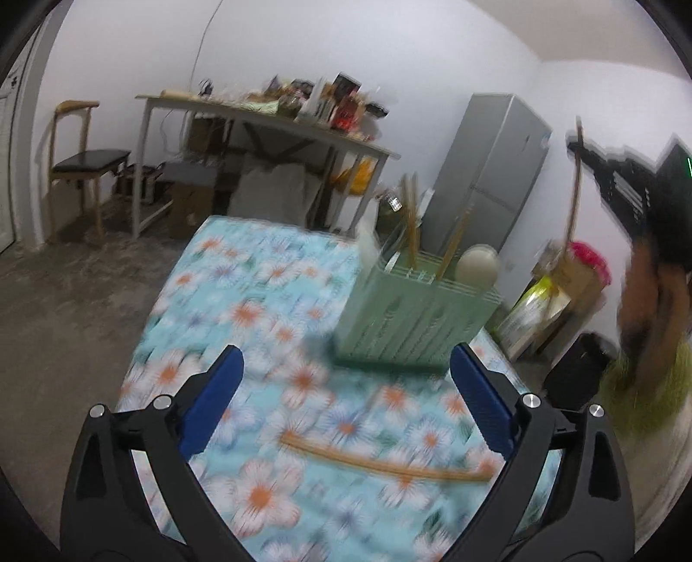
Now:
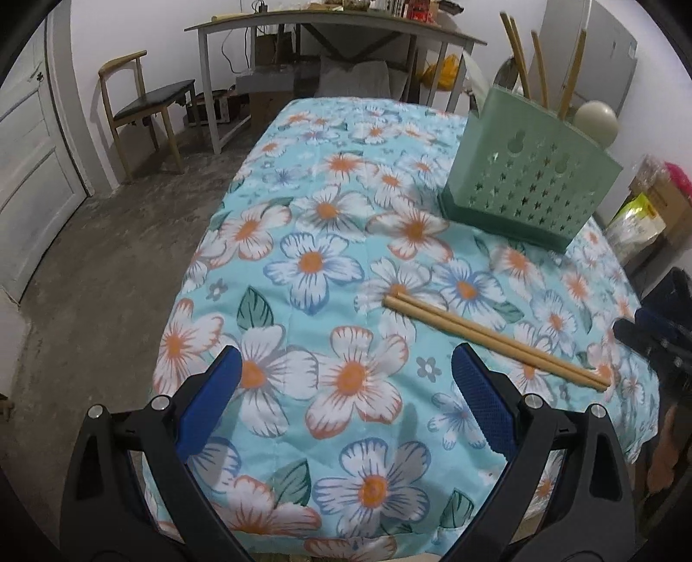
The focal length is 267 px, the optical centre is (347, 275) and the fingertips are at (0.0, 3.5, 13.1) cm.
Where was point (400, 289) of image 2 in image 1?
[292, 431]
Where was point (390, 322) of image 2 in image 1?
[285, 457]
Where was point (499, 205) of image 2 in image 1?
[377, 355]
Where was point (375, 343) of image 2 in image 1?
[275, 473]
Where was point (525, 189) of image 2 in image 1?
[401, 339]
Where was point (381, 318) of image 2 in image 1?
[278, 454]
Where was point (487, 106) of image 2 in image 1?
[369, 281]
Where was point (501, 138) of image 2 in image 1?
[379, 307]
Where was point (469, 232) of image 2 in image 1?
[349, 381]
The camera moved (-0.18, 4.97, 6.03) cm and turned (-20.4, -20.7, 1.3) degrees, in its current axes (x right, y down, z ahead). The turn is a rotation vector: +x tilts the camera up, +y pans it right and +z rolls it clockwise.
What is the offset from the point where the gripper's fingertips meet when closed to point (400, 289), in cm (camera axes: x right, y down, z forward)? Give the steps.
In image 1: (292, 431)
Lens distortion: too large to triangulate
Estimated depth ~ 18.3 cm
Right of the camera = (x - centre x) * depth / focal length = (400 - 347) * 18.3 / 267 = 3.6 cm
Down from the camera = (y - centre y) * depth / focal length = (289 - 275) * 18.3 / 267 = 1.0 cm
Offset = (right, down, depth) - fingertips = (3.6, 1.0, 18.3) - (0.0, 3.5, 13.1) = (3.6, -2.5, 5.2) cm
Would closing now pinch that exact spot? no
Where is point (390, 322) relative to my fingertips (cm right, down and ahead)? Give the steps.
In image 1: (285, 457)
Lens distortion: too large to triangulate
Estimated depth ~ 16.9 cm
Right of the camera = (x - centre x) * depth / focal length = (390 - 347) * 16.9 / 267 = 2.7 cm
Down from the camera = (y - centre y) * depth / focal length = (322 - 275) * 16.9 / 267 = 3.0 cm
Offset = (right, down, depth) - fingertips = (2.7, 3.0, 16.9) - (0.0, 3.5, 13.1) = (2.7, -0.5, 3.8) cm
Would closing now pinch that exact spot? no
